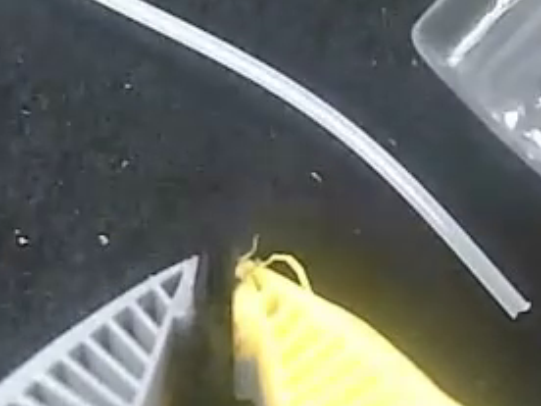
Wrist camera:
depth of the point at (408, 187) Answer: 0.159 meters.
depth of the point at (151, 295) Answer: 0.129 meters.
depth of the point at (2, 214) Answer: 0.161 meters.
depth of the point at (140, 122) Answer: 0.162 meters.
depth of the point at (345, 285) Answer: 0.157 meters.
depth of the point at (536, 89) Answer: 0.159 meters.
